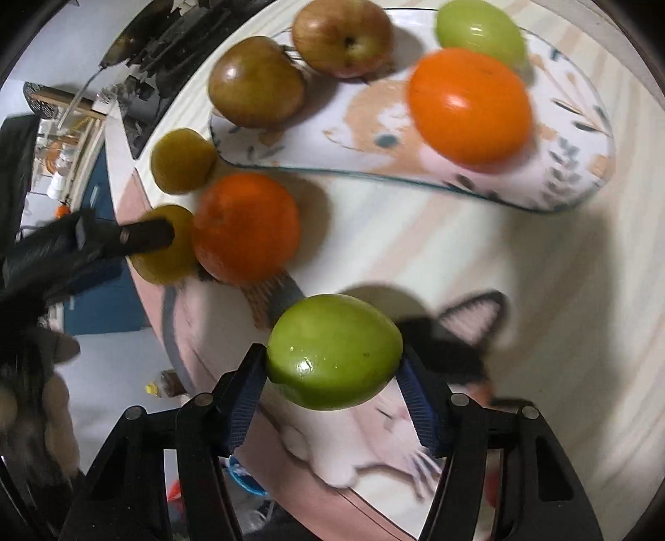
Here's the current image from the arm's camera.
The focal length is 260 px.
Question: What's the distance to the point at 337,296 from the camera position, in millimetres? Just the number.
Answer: 107

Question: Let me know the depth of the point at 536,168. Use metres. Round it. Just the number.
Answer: 0.09

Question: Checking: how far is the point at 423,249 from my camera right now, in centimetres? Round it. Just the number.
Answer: 12

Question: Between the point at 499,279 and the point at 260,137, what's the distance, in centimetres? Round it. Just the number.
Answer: 17

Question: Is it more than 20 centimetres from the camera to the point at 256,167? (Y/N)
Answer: N

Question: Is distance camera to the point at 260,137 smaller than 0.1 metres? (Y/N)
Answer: N

